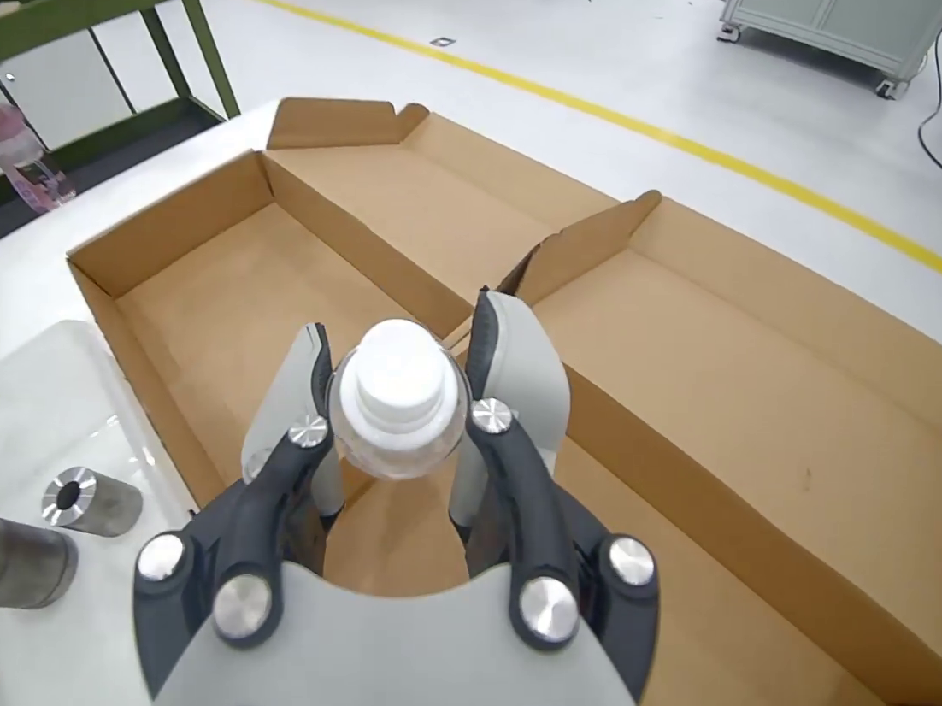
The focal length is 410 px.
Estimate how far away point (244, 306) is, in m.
0.39
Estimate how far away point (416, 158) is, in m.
0.52
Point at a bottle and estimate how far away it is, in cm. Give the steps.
Position in the image: (31, 172)
Opposite edges: (3, 172), (41, 145)
Size in the image = sqrt((41 - 3)^2 + (172 - 145)^2) = 47 px
Physical size: about 9.0 cm
Depth = focal length * physical size / size in the image = 410 * 9.0 / 47 = 78.5 cm
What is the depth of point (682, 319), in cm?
31.4
